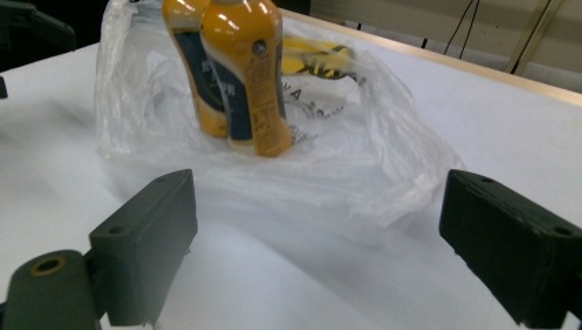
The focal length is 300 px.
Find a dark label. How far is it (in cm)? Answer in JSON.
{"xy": [187, 37], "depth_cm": 23.8}
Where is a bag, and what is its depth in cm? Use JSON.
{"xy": [358, 175], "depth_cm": 26.2}
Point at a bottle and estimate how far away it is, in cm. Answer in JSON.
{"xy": [240, 29], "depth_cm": 19.3}
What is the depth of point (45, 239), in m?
0.235
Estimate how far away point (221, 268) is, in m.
0.208
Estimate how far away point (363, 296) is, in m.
0.189
